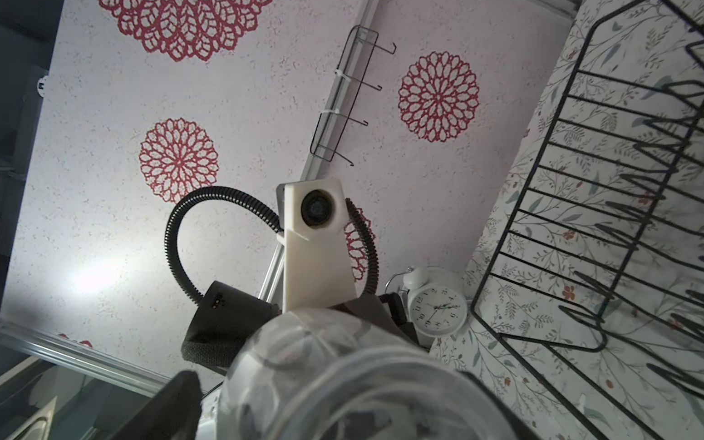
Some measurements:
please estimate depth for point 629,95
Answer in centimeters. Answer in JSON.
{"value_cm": 43}
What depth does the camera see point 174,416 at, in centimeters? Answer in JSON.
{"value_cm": 8}
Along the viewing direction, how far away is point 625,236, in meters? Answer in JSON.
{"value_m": 0.36}
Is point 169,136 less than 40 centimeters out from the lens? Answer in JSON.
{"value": false}
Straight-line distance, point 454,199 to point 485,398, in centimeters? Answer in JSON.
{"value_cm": 65}
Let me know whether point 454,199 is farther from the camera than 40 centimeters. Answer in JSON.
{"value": true}
